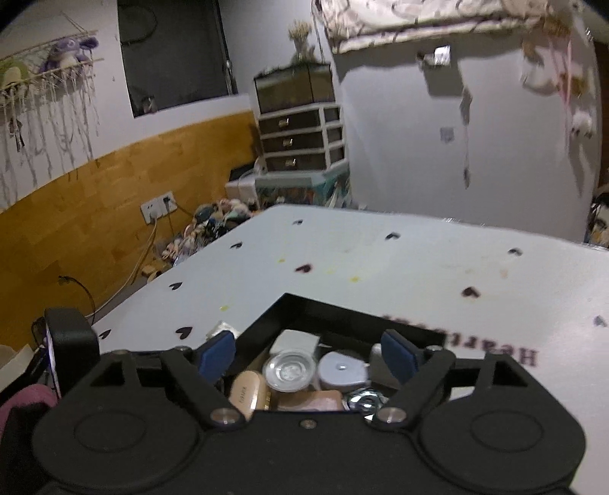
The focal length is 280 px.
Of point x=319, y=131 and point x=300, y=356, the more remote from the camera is point x=319, y=131.
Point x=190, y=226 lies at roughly 1.136 m from the camera.
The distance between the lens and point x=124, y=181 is 0.933 m.
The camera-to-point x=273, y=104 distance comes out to 1.102 m.
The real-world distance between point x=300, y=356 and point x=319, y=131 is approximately 0.973 m.
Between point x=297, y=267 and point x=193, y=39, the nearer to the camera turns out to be point x=297, y=267.
